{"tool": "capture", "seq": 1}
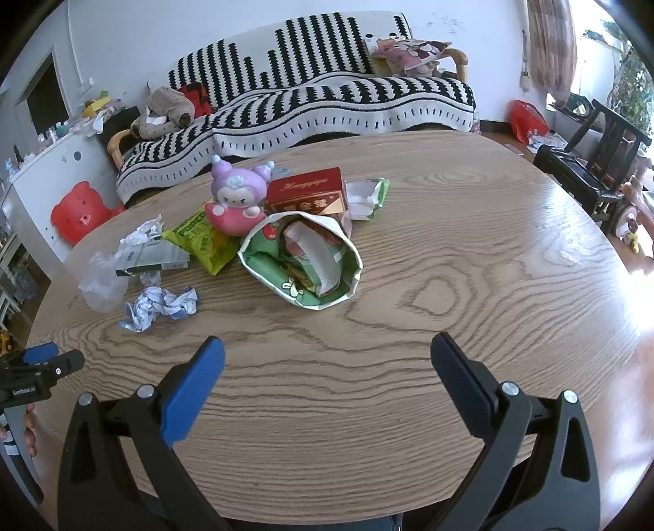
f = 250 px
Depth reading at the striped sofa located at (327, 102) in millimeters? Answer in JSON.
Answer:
{"answer_mm": 760}
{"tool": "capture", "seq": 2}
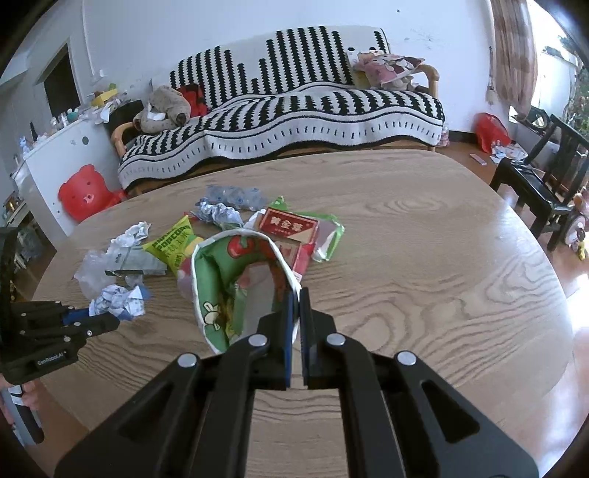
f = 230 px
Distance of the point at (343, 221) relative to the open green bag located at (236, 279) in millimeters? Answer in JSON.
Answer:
{"answer_mm": 192}
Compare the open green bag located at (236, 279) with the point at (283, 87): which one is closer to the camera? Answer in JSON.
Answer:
{"answer": "open green bag located at (236, 279)"}
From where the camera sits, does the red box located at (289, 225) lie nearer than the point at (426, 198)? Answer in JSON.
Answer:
{"answer": true}
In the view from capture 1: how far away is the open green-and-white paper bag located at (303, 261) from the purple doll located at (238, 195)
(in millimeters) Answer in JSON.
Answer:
{"answer_mm": 93}
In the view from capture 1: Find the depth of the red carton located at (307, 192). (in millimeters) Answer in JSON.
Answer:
{"answer_mm": 171}
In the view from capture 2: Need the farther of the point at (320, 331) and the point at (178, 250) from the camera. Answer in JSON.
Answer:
{"answer": "point at (178, 250)"}
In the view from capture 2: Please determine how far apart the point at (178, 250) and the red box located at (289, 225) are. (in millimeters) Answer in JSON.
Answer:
{"answer_mm": 142}
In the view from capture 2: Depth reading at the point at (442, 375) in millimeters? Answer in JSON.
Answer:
{"answer_mm": 141}
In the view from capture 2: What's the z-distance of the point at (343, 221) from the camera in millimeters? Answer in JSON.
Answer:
{"answer_mm": 300}
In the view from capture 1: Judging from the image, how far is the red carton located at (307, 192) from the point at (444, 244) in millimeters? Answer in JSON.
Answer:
{"answer_mm": 146}
